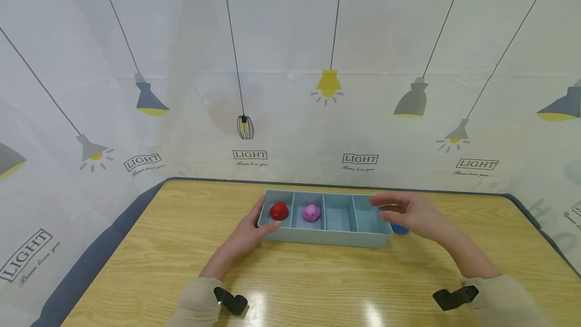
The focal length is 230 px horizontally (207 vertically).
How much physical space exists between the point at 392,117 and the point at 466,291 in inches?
14.78

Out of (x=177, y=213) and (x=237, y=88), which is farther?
(x=177, y=213)

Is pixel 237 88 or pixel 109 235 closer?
pixel 237 88

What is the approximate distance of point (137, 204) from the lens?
2.026ft

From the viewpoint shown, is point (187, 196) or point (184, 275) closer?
point (184, 275)

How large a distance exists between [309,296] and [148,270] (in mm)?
343

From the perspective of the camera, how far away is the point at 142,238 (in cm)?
54.2

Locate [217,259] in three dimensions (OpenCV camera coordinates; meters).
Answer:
(-0.135, 0.197, 0.423)

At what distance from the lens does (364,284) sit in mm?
458

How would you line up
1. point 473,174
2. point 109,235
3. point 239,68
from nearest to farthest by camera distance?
1. point 239,68
2. point 109,235
3. point 473,174

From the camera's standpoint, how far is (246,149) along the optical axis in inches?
23.76

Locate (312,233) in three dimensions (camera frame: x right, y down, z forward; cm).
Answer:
(5.1, 17.4, 51.4)

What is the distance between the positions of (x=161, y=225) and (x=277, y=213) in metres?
0.296

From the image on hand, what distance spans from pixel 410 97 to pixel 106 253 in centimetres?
77.0

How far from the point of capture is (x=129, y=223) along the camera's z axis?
57.4cm

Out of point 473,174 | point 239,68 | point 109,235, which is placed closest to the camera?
point 239,68

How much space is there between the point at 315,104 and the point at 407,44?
208 mm

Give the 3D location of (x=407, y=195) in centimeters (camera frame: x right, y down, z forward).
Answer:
(21.2, 6.4, 41.0)

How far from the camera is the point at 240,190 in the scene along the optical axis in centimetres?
65.7

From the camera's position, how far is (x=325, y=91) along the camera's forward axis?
0.487m

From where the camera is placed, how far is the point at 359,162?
60.4 centimetres

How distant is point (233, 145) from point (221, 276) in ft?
1.095

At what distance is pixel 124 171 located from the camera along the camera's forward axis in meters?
0.576
